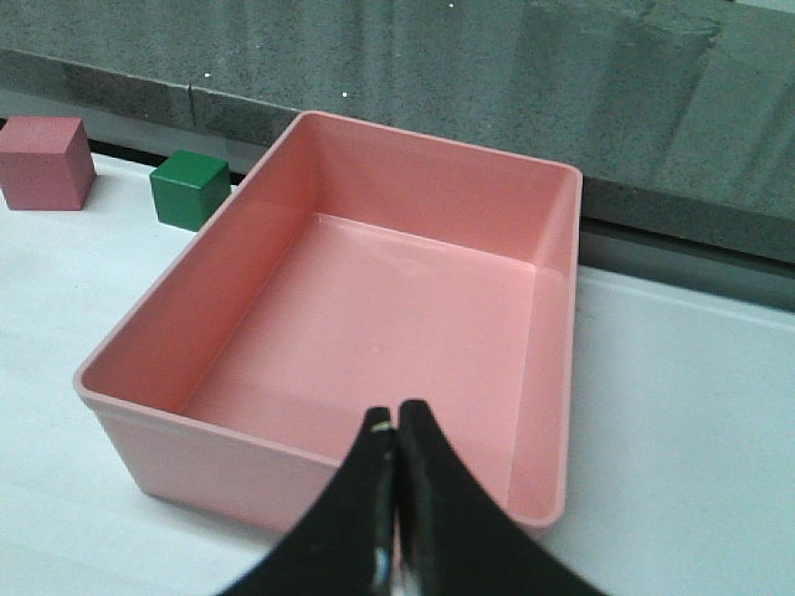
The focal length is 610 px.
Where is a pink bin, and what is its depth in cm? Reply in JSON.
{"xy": [186, 427], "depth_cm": 28.7}
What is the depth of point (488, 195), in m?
0.528
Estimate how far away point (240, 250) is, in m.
0.444
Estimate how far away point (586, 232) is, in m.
0.555
